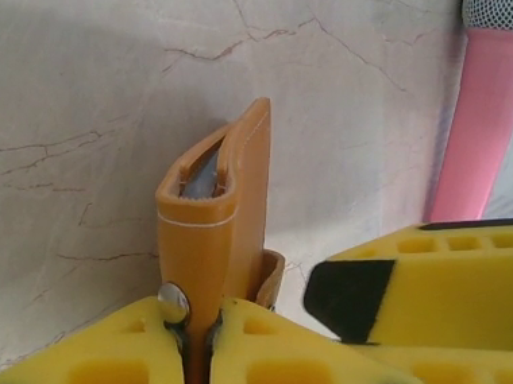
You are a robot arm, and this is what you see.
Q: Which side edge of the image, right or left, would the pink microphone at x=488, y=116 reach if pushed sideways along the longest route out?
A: left
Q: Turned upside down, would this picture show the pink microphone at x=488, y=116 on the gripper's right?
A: no
